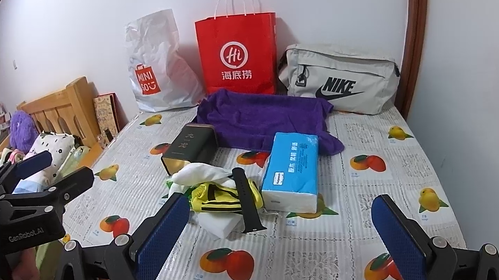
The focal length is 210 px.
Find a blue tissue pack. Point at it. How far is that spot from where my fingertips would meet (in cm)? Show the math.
Where the fingertips would meet: at (282, 192), depth ≈ 12.9 cm
Blue tissue pack: at (289, 188), depth ≈ 32.6 cm
Ahead = object depth − fingertip depth = 32.6 − 12.9 = 19.7 cm
Right of the fingertips ≈ 1.1 cm
Down from the fingertips ≈ 4.8 cm
Distance = √(ahead² + right² + down²) = √(19.7² + 1.1² + 4.8²) = 20.3 cm
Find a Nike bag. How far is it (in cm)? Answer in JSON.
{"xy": [356, 79], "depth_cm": 57.7}
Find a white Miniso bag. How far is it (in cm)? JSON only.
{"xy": [165, 82], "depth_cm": 56.4}
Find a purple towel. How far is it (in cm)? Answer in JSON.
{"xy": [246, 120], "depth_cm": 58.4}
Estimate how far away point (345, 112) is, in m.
0.62
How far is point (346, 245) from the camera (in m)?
0.29
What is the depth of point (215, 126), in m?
0.56
